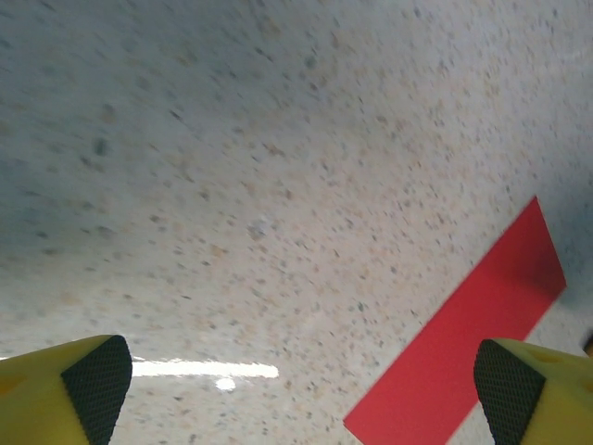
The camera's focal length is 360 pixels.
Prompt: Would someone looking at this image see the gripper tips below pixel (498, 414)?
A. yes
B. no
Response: B

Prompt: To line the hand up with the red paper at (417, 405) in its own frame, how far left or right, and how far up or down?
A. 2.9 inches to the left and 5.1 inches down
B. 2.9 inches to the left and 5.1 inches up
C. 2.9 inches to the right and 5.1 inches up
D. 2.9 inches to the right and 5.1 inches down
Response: D

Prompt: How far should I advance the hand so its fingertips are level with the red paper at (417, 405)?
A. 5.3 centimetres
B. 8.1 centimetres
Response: B

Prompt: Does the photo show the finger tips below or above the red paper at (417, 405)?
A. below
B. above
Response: B

